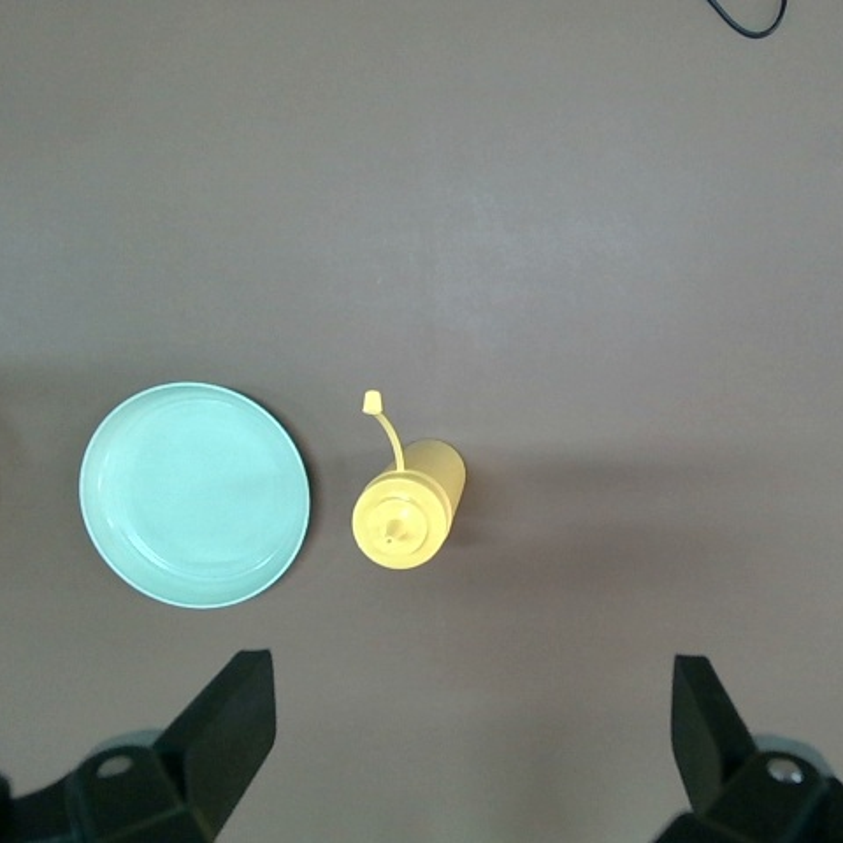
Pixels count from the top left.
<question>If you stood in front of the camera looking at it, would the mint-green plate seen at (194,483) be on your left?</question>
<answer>No</answer>
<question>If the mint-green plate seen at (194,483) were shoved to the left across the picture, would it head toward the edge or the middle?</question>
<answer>The edge</answer>
